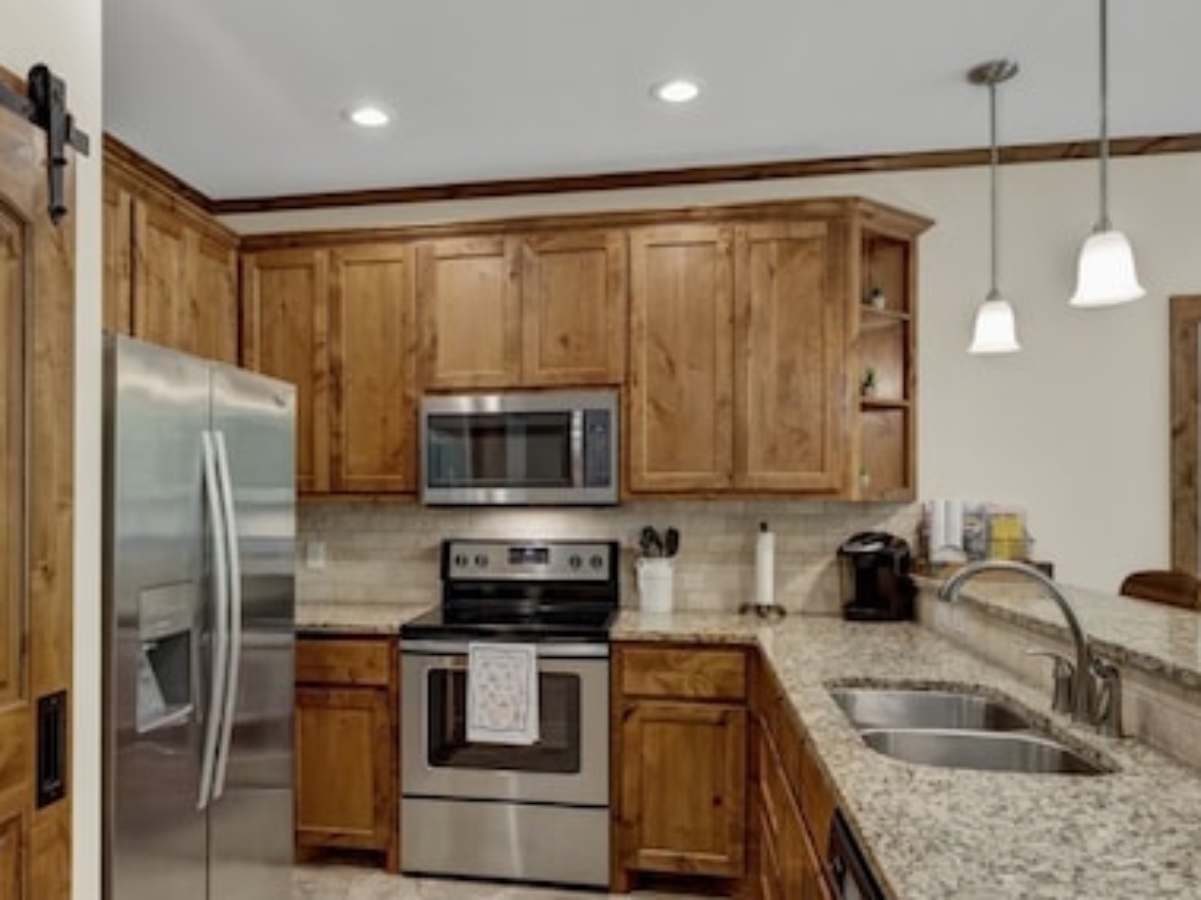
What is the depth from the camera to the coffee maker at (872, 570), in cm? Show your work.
Edge pixels: (875, 530), (875, 621)
Real size across the line of sight: about 34.4 cm
Size in the image = 621 - 530 = 91 px
Focal length: about 880 px
Distance = focal length * real size / size in the image = 880 * 34.4 / 91 = 332.7 cm
